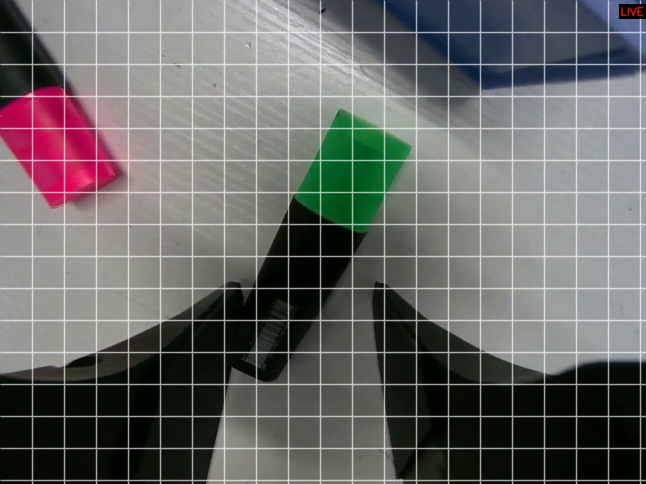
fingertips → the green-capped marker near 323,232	3.0 cm.
